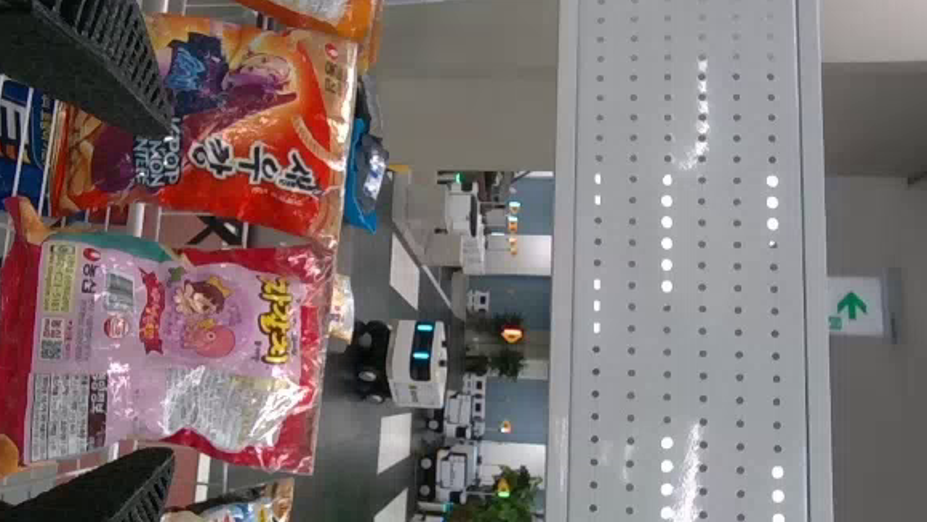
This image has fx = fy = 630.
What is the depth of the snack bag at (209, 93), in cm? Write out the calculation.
Actual size ≈ 14.2 cm
Endpoints: (195, 210), (218, 23)
Apparent size = √((218 − 195)² + (210 − 23)²) = 188 px
Depth = focal length × actual size ÷ apparent size = 630 × 14.2 ÷ 188 = 47.6 cm
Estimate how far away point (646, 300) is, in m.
0.460
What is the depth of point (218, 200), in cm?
44.6
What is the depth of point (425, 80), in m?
1.857
